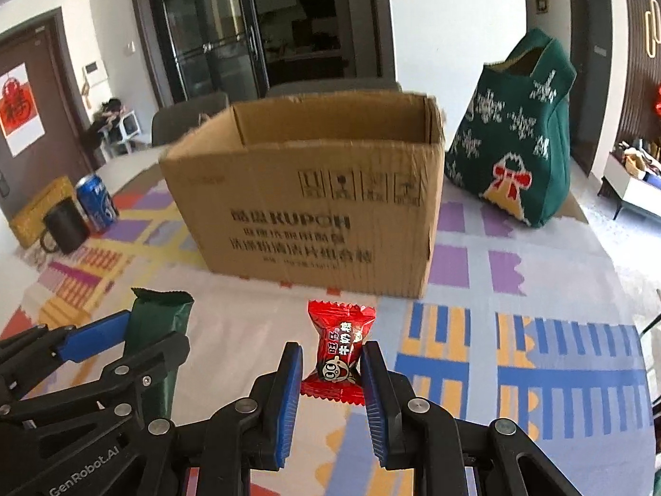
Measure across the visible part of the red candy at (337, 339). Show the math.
Actual size ≈ 4.1 cm
Endpoints: (329, 400), (342, 302)
Size in pixels = √((342 - 329)² + (400 - 302)²) = 99 px
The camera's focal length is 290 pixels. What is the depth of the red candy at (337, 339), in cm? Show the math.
Distance = focal length · actual size / size in pixels = 290 · 4.1 / 99 = 12.0 cm
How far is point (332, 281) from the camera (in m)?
0.273
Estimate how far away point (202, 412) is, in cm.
20.6
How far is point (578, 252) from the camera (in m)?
0.274
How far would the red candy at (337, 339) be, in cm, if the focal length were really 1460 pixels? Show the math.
Distance = focal length · actual size / size in pixels = 1460 · 4.1 / 99 = 60.5 cm
